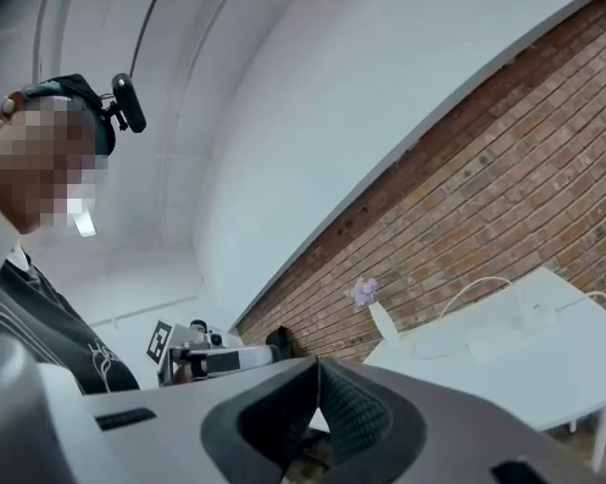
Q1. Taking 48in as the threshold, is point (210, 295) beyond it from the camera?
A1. yep

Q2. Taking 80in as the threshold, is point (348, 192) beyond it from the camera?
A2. nope

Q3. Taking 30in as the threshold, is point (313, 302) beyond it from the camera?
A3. yep

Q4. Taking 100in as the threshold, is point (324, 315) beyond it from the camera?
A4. nope

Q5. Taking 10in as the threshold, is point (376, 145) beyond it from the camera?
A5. yep

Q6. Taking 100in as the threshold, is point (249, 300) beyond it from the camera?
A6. nope

